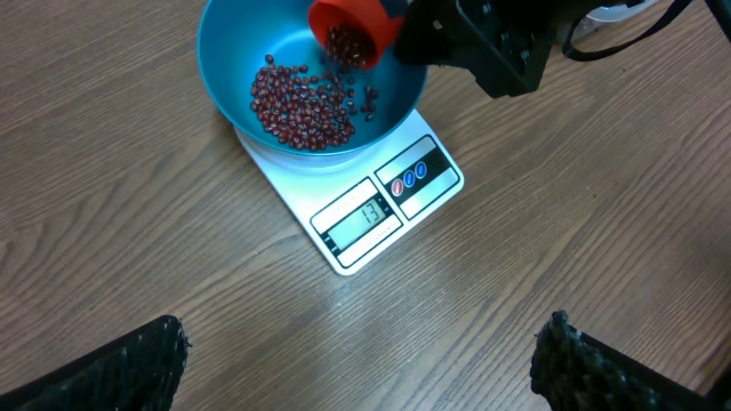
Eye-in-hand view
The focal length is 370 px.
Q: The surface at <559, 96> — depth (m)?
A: 0.407 m
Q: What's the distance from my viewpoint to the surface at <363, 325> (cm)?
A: 33.0 cm
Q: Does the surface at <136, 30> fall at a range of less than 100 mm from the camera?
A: No
